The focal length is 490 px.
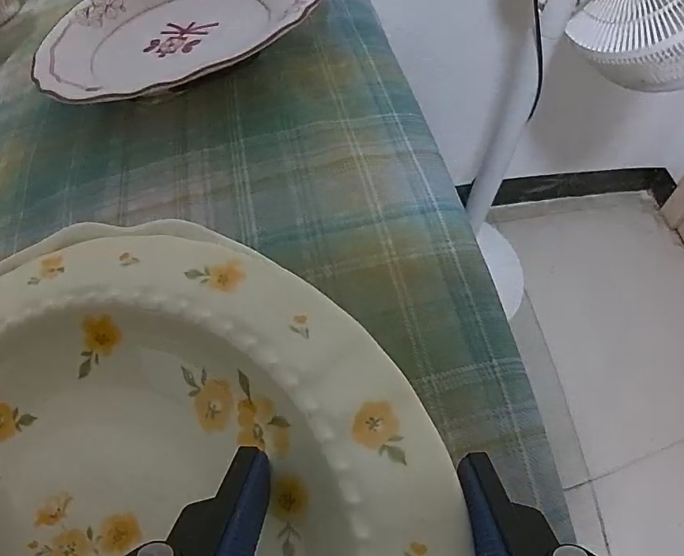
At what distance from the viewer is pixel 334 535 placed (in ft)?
0.32

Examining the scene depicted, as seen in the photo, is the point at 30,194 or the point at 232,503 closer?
the point at 232,503

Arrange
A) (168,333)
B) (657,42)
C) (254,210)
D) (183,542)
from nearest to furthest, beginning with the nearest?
(183,542) → (168,333) → (254,210) → (657,42)

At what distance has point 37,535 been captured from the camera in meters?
0.12

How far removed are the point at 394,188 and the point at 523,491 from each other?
5.03 inches

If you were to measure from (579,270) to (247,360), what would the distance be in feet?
3.39

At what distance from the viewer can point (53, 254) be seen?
143mm

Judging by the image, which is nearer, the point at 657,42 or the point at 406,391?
the point at 406,391

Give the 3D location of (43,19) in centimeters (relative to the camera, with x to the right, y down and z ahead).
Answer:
(-26.1, -23.6, 32.6)

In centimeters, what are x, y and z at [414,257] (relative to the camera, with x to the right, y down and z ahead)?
(2.7, -0.8, 18.3)

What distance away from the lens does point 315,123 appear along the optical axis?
0.731 feet

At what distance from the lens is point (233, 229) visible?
0.19 meters

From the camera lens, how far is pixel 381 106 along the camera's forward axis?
0.23 metres

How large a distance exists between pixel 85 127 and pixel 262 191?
0.413ft

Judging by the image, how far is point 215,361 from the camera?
12.8 cm

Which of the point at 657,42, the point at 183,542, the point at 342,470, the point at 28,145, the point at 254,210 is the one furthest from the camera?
the point at 657,42

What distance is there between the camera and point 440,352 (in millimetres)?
164

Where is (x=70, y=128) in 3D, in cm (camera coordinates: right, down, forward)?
(-15.4, -8.9, 23.9)

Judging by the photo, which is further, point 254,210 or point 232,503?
point 254,210

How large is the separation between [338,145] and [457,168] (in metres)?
0.79

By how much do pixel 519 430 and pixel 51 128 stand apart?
0.29 metres

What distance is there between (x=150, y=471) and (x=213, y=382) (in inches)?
1.35

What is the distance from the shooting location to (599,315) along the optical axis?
94.1 cm
